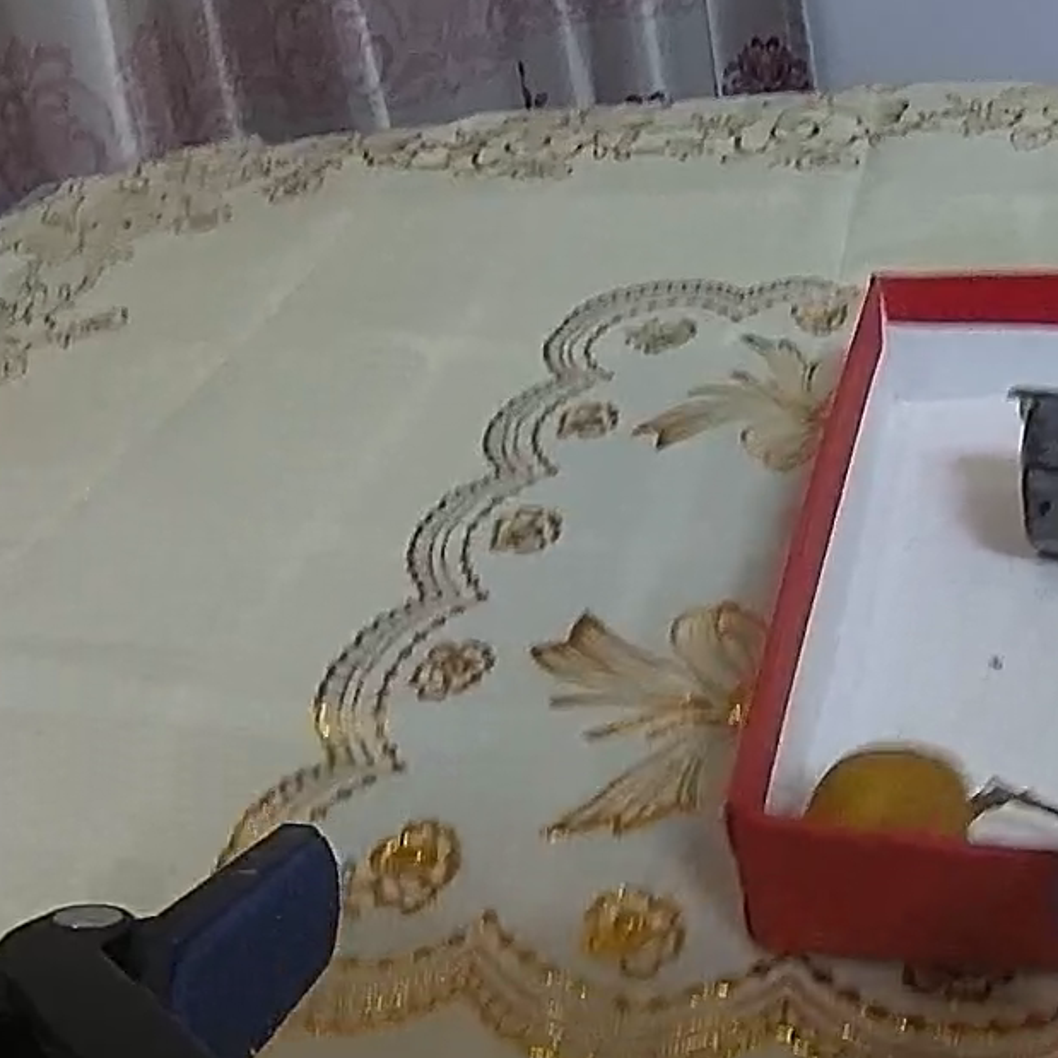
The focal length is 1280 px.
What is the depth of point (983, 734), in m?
0.23
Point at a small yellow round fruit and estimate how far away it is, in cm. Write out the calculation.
Location: (879, 790)
Opposite edges: (818, 783), (969, 794)
Size in pixels = sqrt((969 - 818)**2 + (794 - 783)**2) = 151 px
True size ~ 2.3 cm
Distance from the camera = focal length * true size / size in pixels = 1280 * 2.3 / 151 = 19.5 cm
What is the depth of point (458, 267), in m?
0.46
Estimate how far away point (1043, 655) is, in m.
0.24
